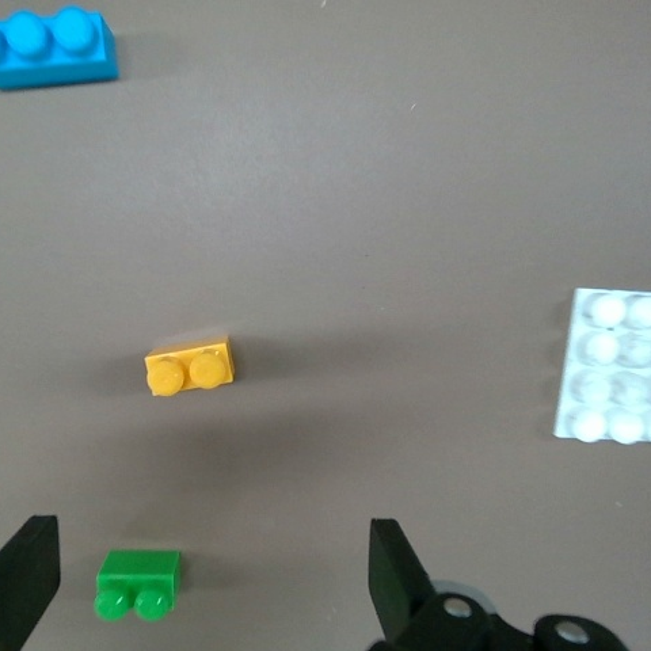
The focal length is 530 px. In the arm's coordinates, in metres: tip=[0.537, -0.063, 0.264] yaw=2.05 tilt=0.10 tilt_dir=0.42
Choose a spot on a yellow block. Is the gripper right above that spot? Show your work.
Yellow block: pixel (198, 365)
Spot straight below the gripper: (238, 346)
Offset right in the image ≈ -0.028 m
Offset up in the image ≈ -0.004 m
Image right, in the arm's axes = (cos(yaw), sin(yaw)) = (cos(2.05), sin(2.05)) = (-0.461, 0.887)
Image up, in the arm's axes = (-sin(yaw), cos(yaw)) = (-0.887, -0.461)
Move = offset right × image right + offset up × image up = -0.028 × (-0.461, 0.887) + (-0.004) × (-0.887, -0.461) = (0.016, -0.023) m
Goal = tip + move = (0.537, -0.063) + (0.016, -0.023) = (0.553, -0.086) m
Distance to move = √(0.016² + (-0.023)²) = 0.028 m
Lined up (within 0.02 m)? 0.028 ≥ 0.02, so no
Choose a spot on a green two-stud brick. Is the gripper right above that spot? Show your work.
Green two-stud brick: pixel (139, 579)
Spot straight below the gripper: (238, 346)
Offset right in the image ≈ -0.086 m
Offset up in the image ≈ -0.187 m
Image right, in the arm's axes = (cos(yaw), sin(yaw)) = (cos(2.05), sin(2.05)) = (-0.461, 0.887)
Image up, in the arm's axes = (-sin(yaw), cos(yaw)) = (-0.887, -0.461)
Move = offset right × image right + offset up × image up = -0.086 × (-0.461, 0.887) + (-0.187) × (-0.887, -0.461) = (0.206, 0.010) m
Goal = tip + move = (0.537, -0.063) + (0.206, 0.010) = (0.743, -0.053) m
Distance to move = √(0.206² + 0.010²) = 0.206 m
Lined up (within 0.02 m)? 0.206 ≥ 0.02, so no
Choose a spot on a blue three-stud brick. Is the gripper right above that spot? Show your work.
Blue three-stud brick: pixel (26, 50)
Spot straight below the gripper: (238, 346)
Offset right in the image ≈ -0.136 m
Offset up in the image ≈ 0.215 m
Image right, in the arm's axes = (cos(yaw), sin(yaw)) = (cos(2.05), sin(2.05)) = (-0.461, 0.887)
Image up, in the arm's axes = (-sin(yaw), cos(yaw)) = (-0.887, -0.461)
Move = offset right × image right + offset up × image up = -0.136 × (-0.461, 0.887) + 0.215 × (-0.887, -0.461) = (-0.128, -0.220) m
Goal = tip + move = (0.537, -0.063) + (-0.128, -0.220) = (0.409, -0.283) m
Distance to move = √((-0.128)² + (-0.220)²) = 0.255 m
Lined up (within 0.02 m)? 0.255 ≥ 0.02, so no
